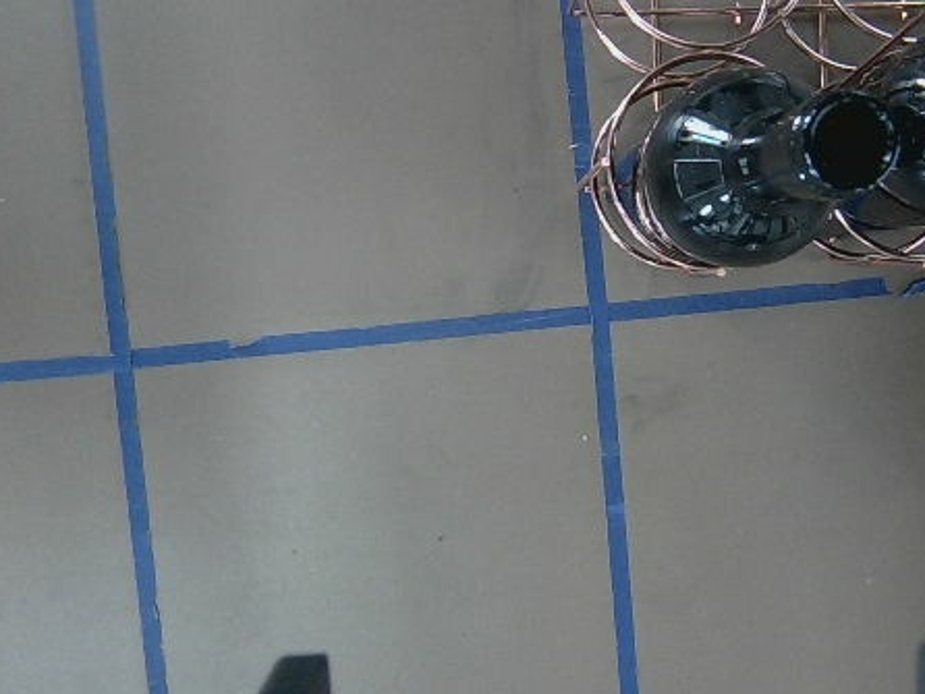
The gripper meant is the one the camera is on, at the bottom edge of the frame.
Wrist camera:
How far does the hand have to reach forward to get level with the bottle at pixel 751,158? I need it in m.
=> 0.144m
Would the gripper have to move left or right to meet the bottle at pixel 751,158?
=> Right
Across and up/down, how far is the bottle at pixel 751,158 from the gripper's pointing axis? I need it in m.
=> Right 0.051m, then up 0.094m
